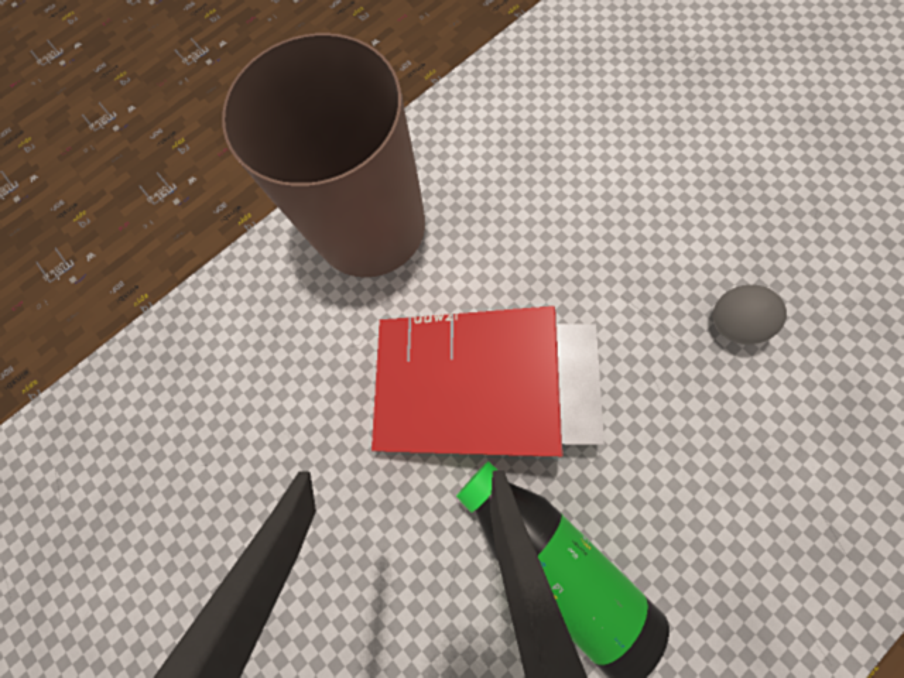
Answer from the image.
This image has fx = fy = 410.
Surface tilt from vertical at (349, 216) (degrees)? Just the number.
0
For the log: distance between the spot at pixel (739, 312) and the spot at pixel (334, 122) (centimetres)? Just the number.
30.0
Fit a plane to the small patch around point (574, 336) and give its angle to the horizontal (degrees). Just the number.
0
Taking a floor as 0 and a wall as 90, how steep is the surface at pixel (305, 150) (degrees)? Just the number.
89
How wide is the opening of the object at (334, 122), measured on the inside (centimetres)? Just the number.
9.2
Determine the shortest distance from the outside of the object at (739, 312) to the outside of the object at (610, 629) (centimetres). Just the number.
16.4
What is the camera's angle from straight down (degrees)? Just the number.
14
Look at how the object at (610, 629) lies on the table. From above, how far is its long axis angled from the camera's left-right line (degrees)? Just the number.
44
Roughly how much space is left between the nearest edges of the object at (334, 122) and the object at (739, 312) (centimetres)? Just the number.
21.7
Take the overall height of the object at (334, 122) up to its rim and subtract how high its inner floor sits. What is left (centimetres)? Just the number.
11.8
